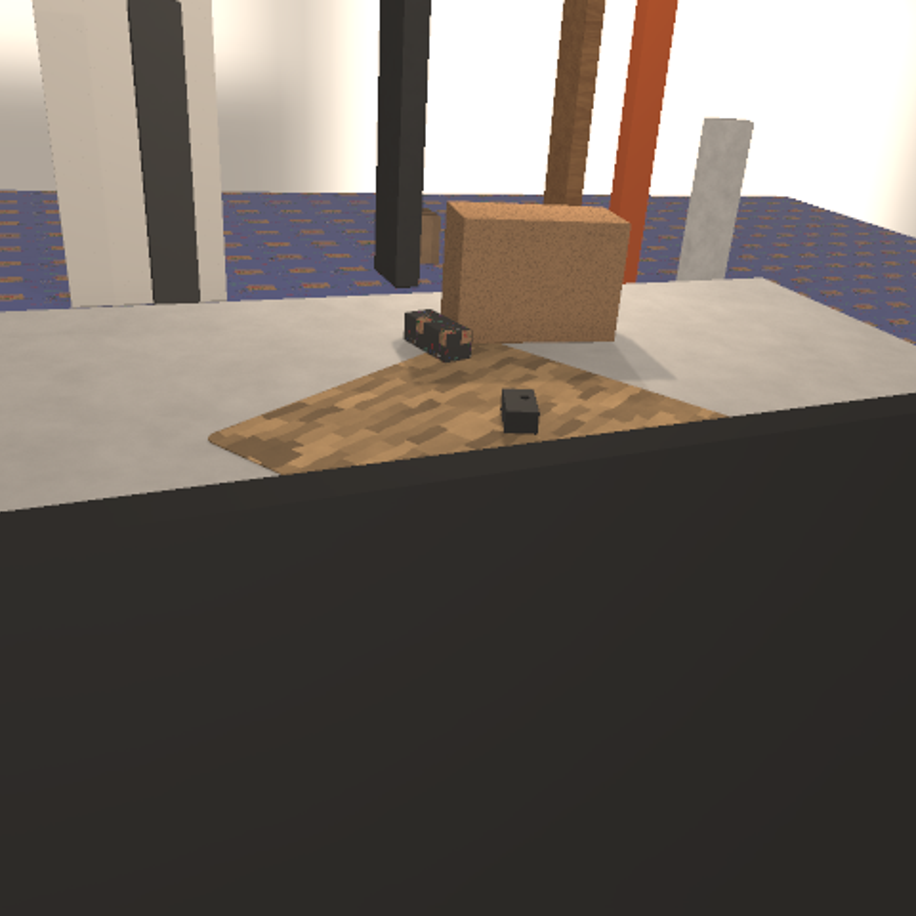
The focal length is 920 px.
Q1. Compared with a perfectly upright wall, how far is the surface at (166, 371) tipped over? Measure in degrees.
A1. 90 deg

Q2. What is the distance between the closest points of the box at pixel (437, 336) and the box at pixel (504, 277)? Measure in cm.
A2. 1.5 cm

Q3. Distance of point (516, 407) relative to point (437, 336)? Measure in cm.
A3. 21.2 cm

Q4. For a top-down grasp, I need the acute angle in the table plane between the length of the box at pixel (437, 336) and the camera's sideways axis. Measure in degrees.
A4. 54 deg

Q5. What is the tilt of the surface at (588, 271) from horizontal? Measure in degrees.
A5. 90 deg

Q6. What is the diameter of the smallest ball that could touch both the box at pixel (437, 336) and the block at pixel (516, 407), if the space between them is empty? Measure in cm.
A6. 14.3 cm

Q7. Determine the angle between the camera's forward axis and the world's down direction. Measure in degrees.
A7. 63 deg

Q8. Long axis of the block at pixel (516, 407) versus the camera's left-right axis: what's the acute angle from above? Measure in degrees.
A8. 89 deg

